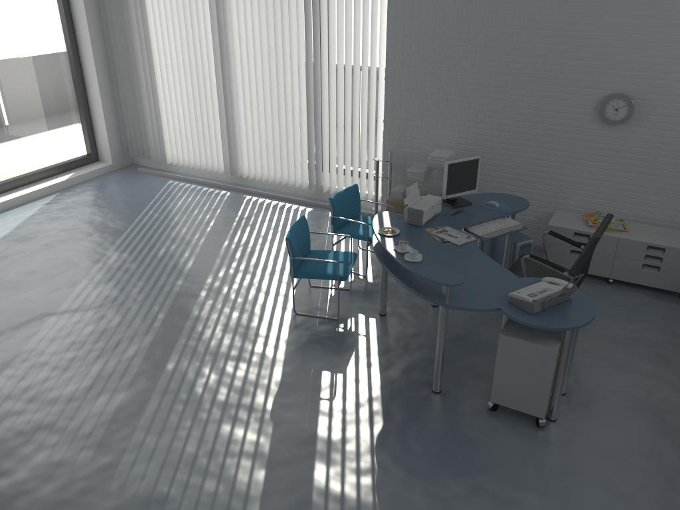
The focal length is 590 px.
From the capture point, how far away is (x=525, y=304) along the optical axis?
11.8 ft

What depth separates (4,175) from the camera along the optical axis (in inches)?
292

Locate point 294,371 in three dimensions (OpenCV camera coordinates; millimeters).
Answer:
(-333, 852, 4306)

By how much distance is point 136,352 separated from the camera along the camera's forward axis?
178 inches

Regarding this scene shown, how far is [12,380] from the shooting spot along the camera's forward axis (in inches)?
166

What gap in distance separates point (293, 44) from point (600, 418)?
4990 mm

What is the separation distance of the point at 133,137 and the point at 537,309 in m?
6.64

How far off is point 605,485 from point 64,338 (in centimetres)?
400

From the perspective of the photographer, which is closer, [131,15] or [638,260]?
[638,260]

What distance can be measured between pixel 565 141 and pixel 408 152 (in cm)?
162

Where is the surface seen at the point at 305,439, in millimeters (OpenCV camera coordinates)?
(-218, 1155, 3690)

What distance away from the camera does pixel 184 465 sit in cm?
350

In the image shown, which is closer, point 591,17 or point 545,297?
point 545,297

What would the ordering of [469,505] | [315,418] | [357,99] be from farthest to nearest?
[357,99], [315,418], [469,505]

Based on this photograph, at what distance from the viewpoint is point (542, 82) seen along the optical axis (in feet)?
18.0

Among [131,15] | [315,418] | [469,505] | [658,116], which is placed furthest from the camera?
[131,15]

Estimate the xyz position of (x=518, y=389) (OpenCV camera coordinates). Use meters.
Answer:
(1.14, 0.86, 3.75)

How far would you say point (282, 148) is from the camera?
728 cm

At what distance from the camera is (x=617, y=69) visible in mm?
5169

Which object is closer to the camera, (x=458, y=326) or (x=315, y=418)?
(x=315, y=418)

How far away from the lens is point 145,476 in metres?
3.42

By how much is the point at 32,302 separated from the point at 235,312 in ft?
5.97

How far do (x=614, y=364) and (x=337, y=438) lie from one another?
2.19 m
